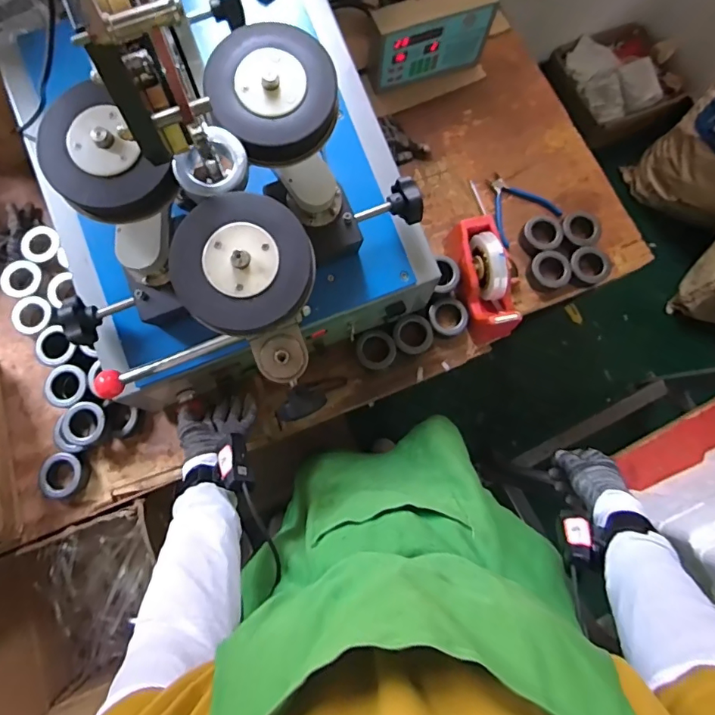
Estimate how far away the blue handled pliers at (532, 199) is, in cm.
90.9
